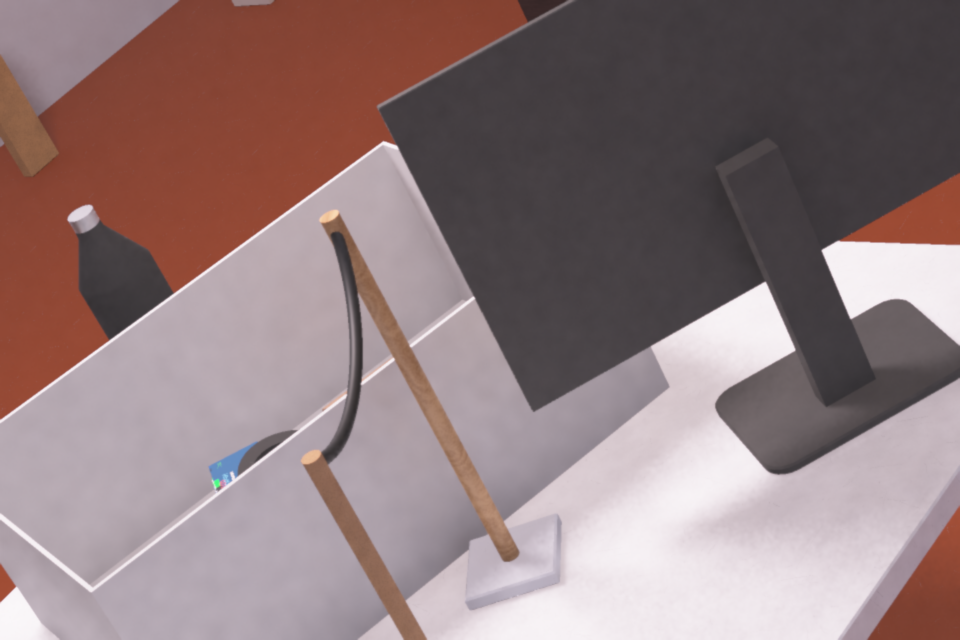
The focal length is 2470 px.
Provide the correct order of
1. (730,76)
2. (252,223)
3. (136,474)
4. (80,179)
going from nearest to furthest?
(730,76), (136,474), (252,223), (80,179)

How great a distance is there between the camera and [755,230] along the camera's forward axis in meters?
2.24

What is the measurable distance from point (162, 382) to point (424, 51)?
98.76 inches

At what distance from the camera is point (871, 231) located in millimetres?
3781

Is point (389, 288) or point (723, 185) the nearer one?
point (723, 185)

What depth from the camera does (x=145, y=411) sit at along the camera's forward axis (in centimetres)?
263.8

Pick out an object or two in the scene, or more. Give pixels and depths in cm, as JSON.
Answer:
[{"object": "monitor", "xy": [696, 192], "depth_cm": 223.9}]

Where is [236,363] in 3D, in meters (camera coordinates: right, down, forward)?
(-0.264, 0.047, 2.684)

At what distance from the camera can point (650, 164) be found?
221.4 centimetres

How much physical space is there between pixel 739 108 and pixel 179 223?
2.78 metres

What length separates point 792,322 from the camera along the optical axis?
2.29 metres

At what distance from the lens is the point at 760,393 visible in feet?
7.89

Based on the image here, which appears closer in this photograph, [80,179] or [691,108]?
[691,108]

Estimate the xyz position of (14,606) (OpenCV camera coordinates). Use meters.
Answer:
(-0.506, 0.311, 2.686)

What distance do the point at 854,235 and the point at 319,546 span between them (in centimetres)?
167.7

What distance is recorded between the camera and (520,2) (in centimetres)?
470.4

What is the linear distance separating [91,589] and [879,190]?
0.81 metres

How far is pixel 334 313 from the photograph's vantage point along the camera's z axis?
273.4cm
